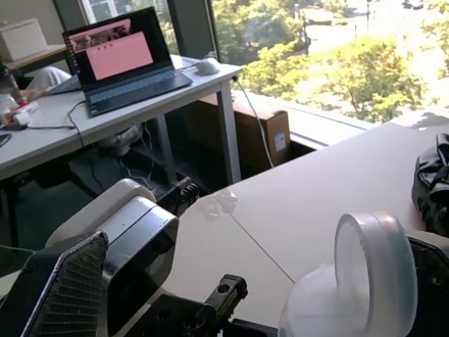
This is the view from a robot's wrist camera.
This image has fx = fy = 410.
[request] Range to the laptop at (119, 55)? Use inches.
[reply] About 40.4 in.
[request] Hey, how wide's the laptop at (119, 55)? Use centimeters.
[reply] About 23.6 cm.
